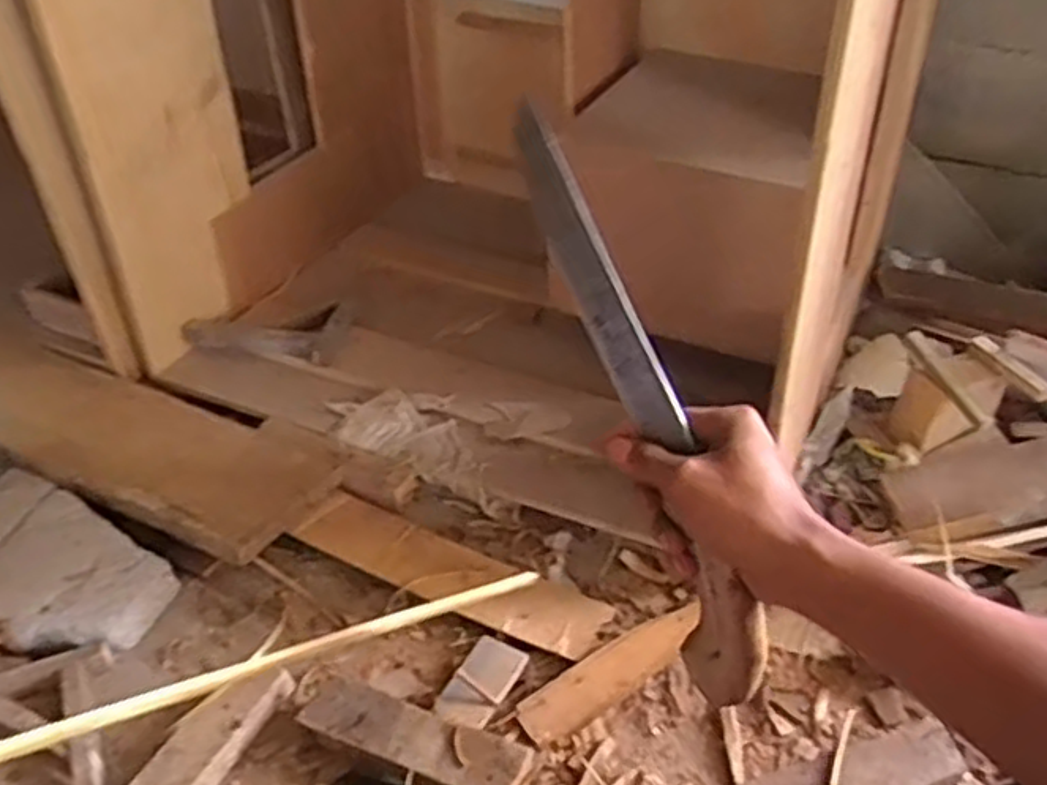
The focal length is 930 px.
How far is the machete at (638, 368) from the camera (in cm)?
52.5
